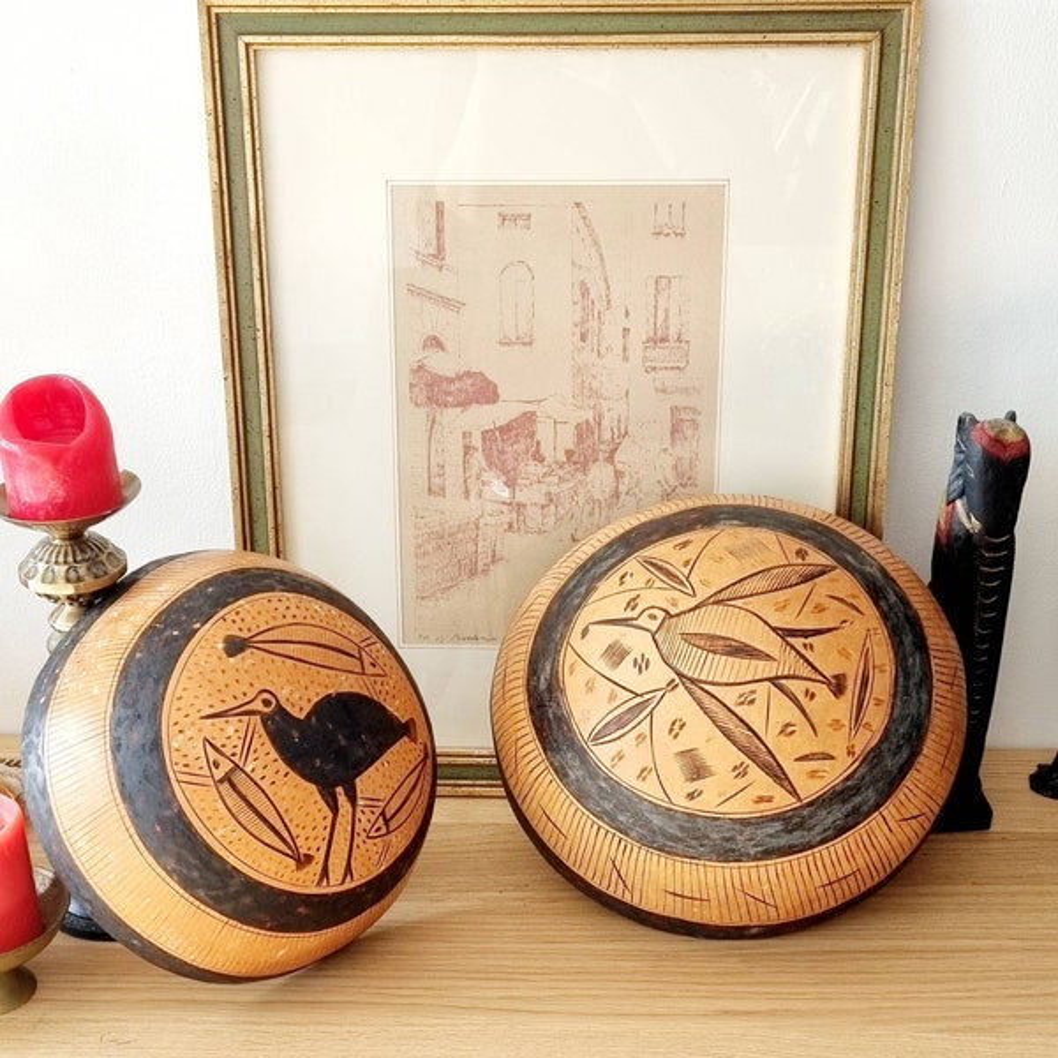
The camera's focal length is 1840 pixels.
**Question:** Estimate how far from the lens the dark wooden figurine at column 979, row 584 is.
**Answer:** 0.944 m

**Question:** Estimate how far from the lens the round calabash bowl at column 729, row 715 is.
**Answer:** 0.858 m

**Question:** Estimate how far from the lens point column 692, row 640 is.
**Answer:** 0.872 m

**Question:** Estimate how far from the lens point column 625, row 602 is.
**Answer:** 0.895 m

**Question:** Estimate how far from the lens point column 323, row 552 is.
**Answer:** 1.030 m

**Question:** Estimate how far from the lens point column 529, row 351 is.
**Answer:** 0.988 m

